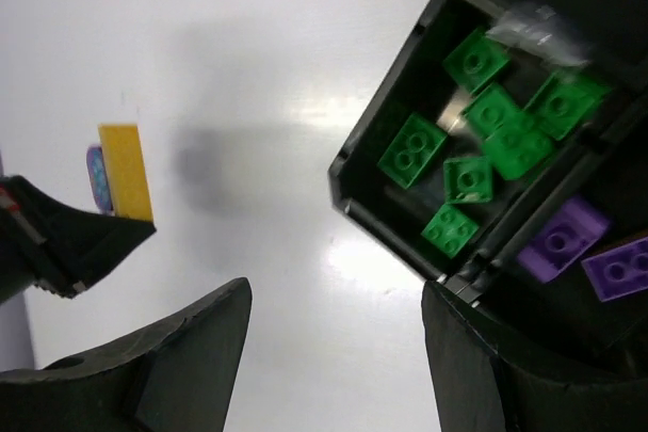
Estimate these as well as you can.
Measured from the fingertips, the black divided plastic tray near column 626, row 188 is 23.5 cm away.
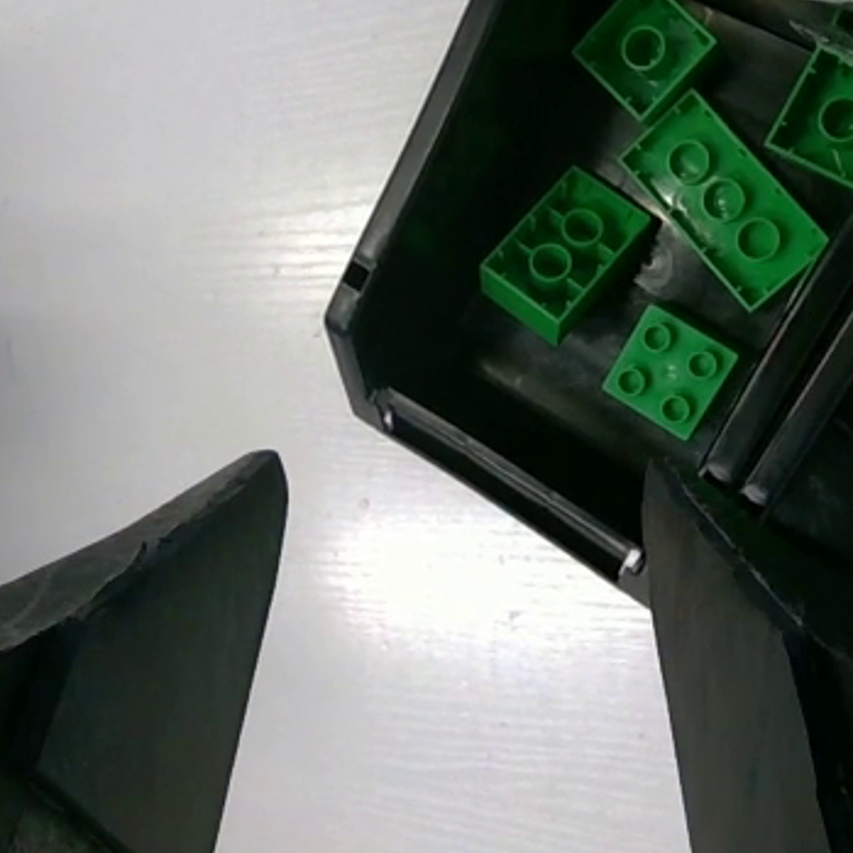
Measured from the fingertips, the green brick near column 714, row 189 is 17.5 cm away.
